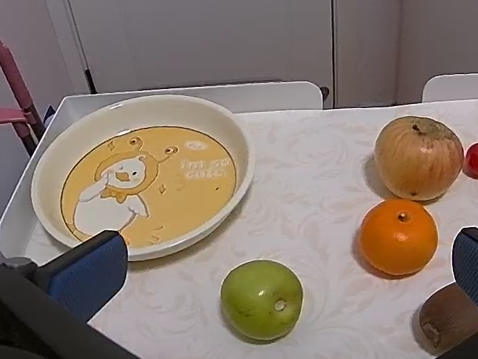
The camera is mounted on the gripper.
Query: If you use the kiwi as a reference, is the dish @ (159, 171) on the left or the right in the photo?
Result: left
Query: Is the small green apple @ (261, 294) too wide relative to a 4 centimetres gripper opening? True or false?
Result: true
Query: Work out the camera-relative left/right, up/down and forward/back move that takes the dish @ (159, 171) to the spot where the small green apple @ (261, 294) is. [centimetres] Count left and down and forward as positive.
Result: [-10.2, +6.2, -14.8]
Query: With respect to the camera, is the kiwi moved farther or closer when it's brought to the dish @ (159, 171)?
Result: farther
